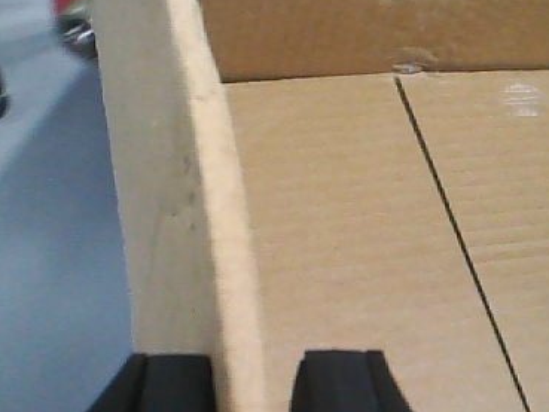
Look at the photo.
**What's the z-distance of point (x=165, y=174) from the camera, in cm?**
14.6

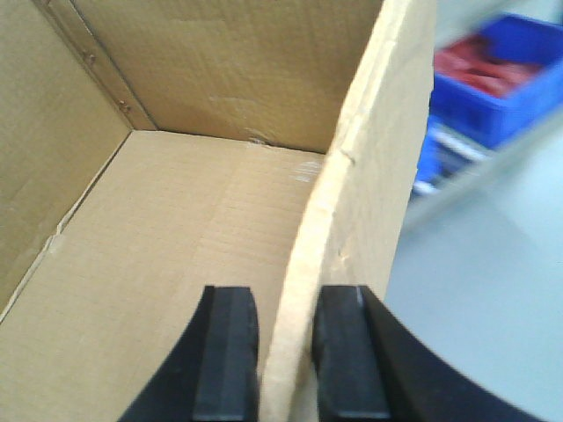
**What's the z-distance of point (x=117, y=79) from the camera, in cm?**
38.7

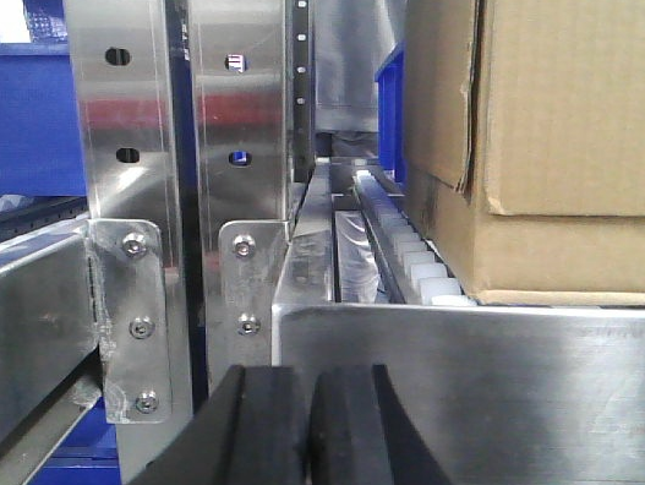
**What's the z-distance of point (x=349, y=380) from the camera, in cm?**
10.4

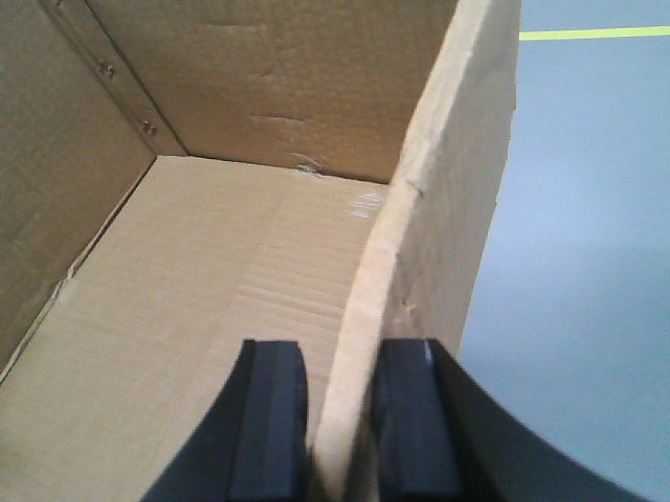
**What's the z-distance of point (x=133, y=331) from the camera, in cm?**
33.5

